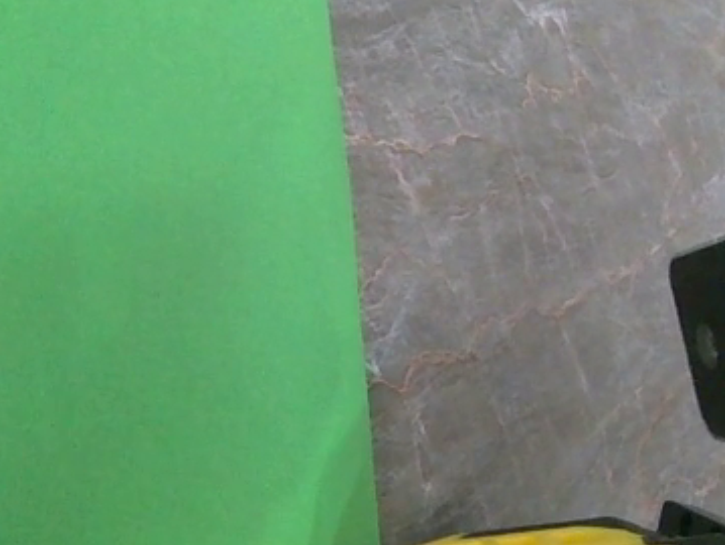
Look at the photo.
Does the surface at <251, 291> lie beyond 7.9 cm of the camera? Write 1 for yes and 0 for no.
1
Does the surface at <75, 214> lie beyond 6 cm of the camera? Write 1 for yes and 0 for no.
1
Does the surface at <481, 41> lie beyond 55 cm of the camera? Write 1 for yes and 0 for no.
0
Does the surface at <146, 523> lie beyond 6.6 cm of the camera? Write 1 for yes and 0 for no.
1
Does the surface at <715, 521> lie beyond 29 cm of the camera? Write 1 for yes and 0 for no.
0
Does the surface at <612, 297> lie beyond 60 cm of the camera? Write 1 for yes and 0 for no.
0
